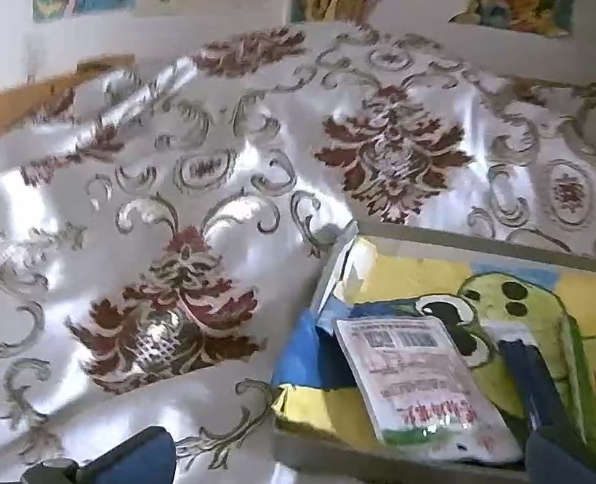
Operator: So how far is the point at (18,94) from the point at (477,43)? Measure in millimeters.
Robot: ~784 millimetres
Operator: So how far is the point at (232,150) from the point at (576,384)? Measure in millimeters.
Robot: ~397 millimetres
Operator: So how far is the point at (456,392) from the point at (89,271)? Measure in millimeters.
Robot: ~338 millimetres
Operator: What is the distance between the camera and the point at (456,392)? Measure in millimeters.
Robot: ~358 millimetres
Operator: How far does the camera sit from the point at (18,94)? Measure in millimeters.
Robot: ~707 millimetres
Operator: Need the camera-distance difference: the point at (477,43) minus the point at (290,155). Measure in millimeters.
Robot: ~374 millimetres
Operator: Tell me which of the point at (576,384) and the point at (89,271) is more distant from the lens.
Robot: the point at (89,271)
